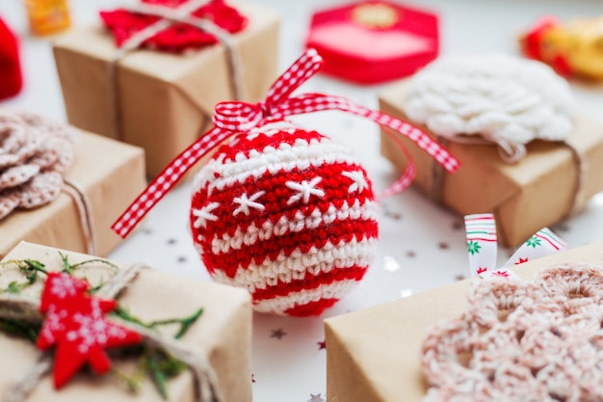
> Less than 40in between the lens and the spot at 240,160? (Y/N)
Y
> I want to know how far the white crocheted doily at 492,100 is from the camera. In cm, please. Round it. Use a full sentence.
The camera sees the white crocheted doily at 492,100 at a depth of 47cm.
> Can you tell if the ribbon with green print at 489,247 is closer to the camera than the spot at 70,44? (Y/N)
Y
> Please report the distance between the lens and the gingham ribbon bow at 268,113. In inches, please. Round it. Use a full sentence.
The estimated depth of the gingham ribbon bow at 268,113 from the camera is 17in.
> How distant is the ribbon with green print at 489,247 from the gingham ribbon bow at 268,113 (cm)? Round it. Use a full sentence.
The Euclidean distance from the gingham ribbon bow at 268,113 to the ribbon with green print at 489,247 measures 10cm.
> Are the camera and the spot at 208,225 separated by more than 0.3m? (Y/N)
Y
